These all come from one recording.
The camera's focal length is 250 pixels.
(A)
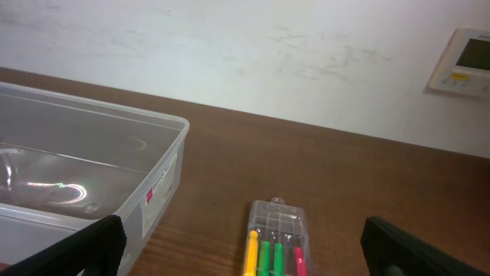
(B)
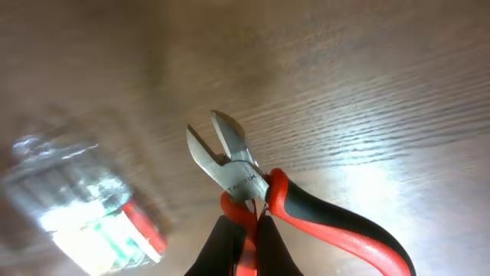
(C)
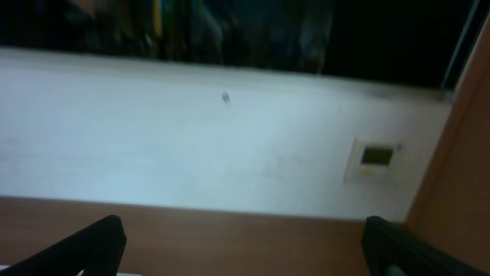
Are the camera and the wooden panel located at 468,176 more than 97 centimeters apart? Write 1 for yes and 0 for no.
0
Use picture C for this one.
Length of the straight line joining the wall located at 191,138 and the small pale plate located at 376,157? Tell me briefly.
Just about 48.5 centimeters.
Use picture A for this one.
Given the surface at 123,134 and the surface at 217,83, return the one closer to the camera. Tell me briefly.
The surface at 123,134, it seems.
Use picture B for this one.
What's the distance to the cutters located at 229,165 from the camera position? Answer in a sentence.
The cutters located at 229,165 sit about 8.1 centimeters away.
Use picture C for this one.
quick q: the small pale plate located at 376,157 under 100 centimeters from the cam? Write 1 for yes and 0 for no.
1
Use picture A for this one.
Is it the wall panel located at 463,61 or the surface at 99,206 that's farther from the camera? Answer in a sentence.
The wall panel located at 463,61 is further.
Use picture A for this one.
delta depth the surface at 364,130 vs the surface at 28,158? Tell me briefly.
Estimated 24.5 centimeters.
